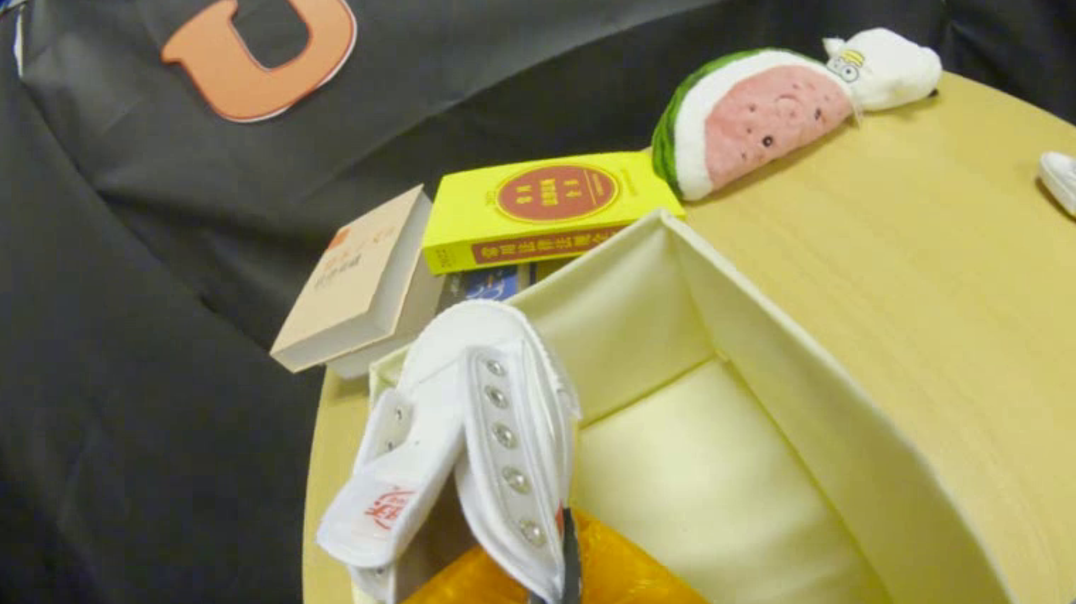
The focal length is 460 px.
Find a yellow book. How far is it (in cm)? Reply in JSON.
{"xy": [533, 211], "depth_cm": 45.0}
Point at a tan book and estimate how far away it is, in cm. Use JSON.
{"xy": [363, 310], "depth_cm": 39.2}
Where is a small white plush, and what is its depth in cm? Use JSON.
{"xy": [885, 67], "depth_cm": 41.0}
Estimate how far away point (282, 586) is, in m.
0.58
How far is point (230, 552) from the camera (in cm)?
52.5
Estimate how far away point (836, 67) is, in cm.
47.8
